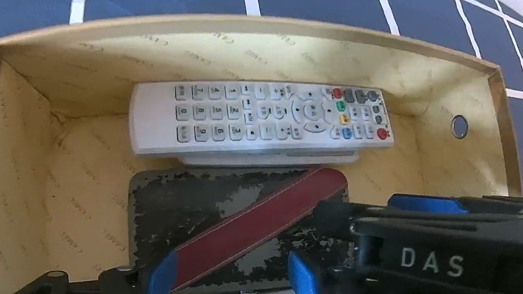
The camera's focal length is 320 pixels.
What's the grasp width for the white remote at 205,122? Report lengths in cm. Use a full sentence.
Width-wise, the white remote at 205,122 comes in at 5.2 cm.
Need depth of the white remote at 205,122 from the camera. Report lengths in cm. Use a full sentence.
In this image, the depth of the white remote at 205,122 is roughly 18.1 cm.
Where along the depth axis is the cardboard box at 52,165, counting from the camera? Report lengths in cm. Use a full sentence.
The distance between the lens and the cardboard box at 52,165 is 20.3 cm.
